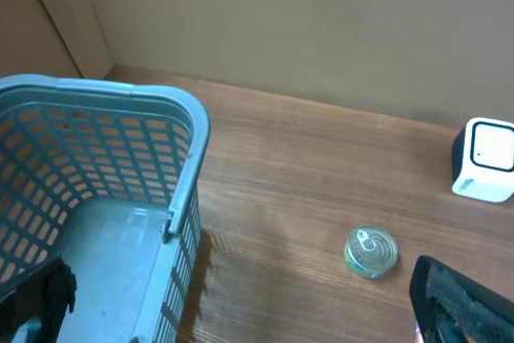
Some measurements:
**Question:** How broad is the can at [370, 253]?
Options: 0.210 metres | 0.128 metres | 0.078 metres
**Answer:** 0.078 metres

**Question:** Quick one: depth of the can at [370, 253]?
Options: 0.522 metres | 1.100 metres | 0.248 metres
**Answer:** 0.522 metres

